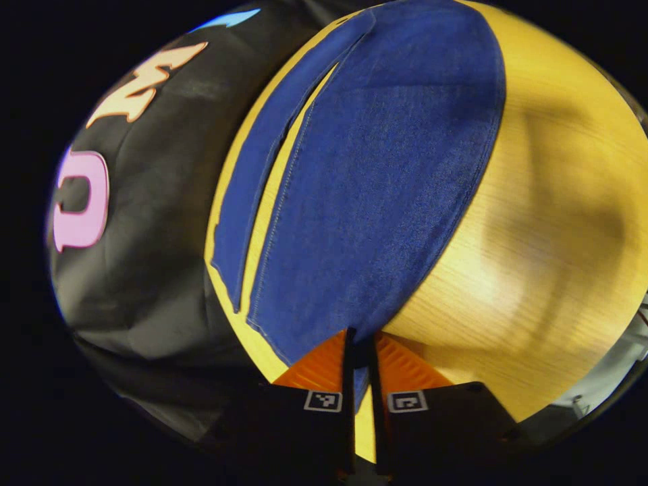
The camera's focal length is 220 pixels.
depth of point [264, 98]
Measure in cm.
43.1cm
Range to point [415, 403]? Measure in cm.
5.2cm
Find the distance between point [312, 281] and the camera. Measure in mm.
175mm
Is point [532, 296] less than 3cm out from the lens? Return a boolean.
false
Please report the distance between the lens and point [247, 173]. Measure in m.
0.337m
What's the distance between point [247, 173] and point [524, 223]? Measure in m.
0.372m
